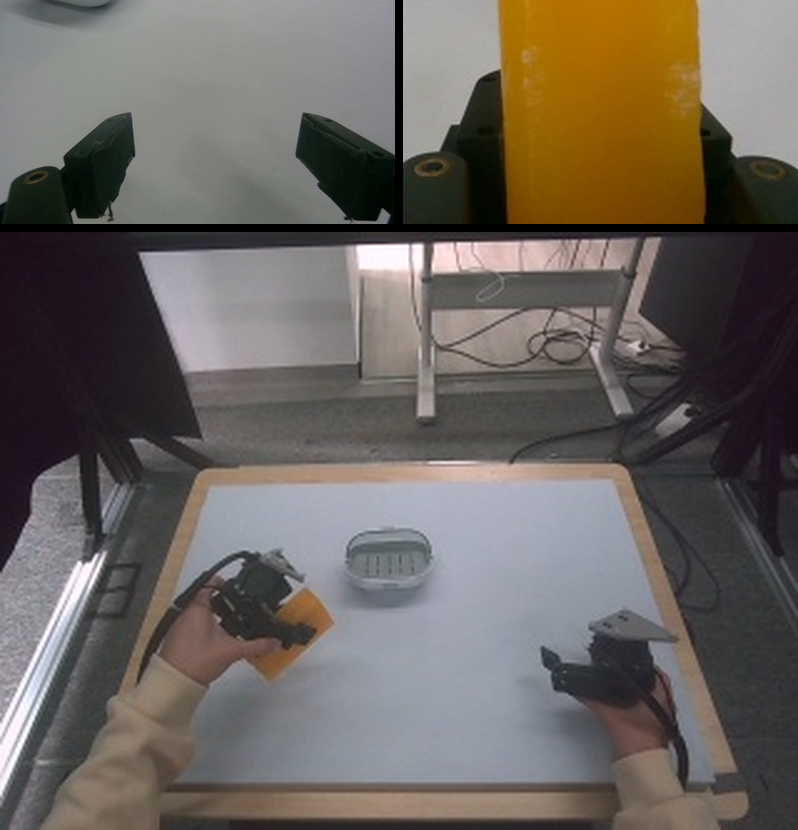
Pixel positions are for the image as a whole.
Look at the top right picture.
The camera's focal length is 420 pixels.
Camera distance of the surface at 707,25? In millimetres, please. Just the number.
222
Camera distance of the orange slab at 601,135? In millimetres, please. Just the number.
73
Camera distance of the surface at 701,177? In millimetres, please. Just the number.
77
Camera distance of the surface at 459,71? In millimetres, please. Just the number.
196
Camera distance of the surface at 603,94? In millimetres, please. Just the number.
73
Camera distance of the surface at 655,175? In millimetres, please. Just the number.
75
